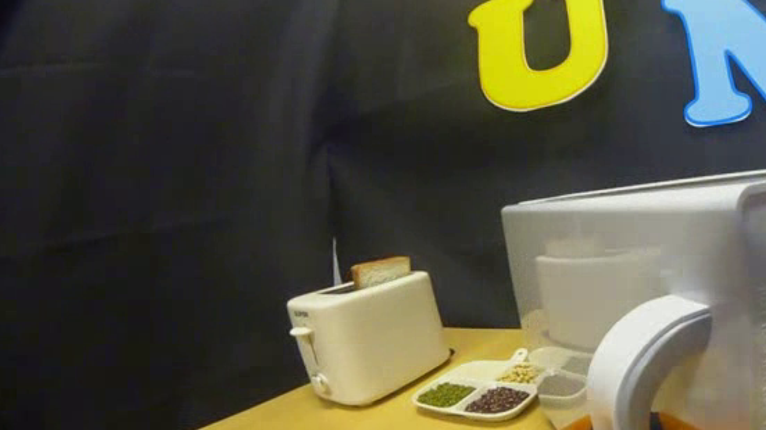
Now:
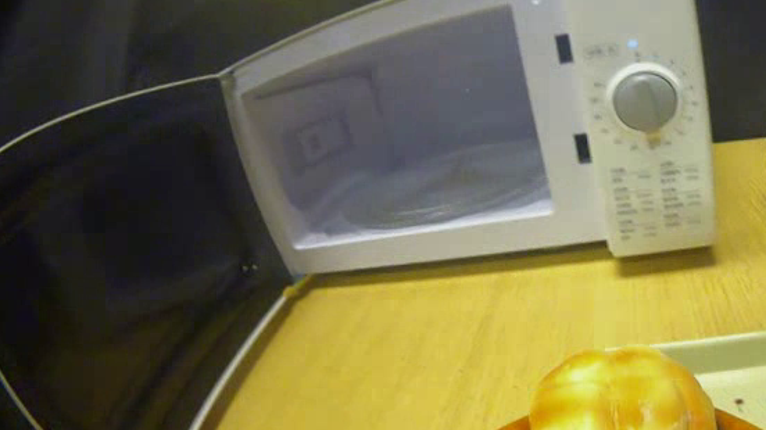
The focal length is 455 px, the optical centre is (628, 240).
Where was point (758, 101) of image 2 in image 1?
out of view
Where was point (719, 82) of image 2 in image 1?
out of view
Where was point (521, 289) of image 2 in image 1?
out of view
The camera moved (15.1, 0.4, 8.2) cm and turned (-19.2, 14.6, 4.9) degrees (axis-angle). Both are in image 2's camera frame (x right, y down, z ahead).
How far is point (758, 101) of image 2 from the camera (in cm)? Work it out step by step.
Same point in image 1: out of view, so can't triangulate
Depth by eye ~ 58.0 cm
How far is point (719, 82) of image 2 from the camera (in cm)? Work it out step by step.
Same point in image 1: out of view, so can't triangulate
Depth by eye ~ 57.1 cm
